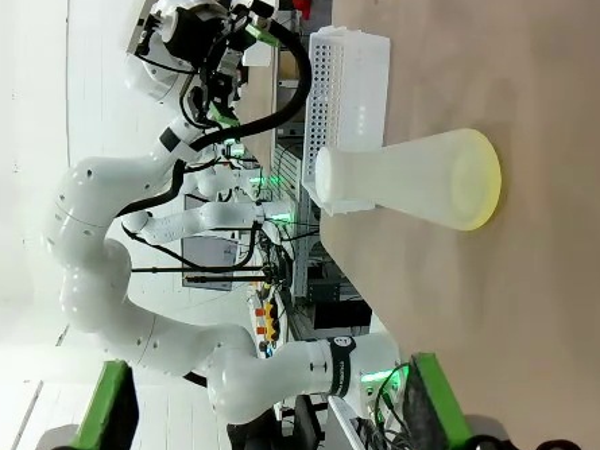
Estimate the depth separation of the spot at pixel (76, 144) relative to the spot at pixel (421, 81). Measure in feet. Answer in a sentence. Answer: Behind the spot at pixel (421, 81), at a greater camera distance, sits the spot at pixel (76, 144), by 11.4 feet.
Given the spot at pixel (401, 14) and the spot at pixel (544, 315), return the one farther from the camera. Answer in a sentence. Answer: Between the spot at pixel (544, 315) and the spot at pixel (401, 14), the one that lies farther from the camera is the spot at pixel (401, 14).
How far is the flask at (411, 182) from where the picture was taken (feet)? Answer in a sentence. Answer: The camera is separated from the flask at (411, 182) by 2.0 feet.
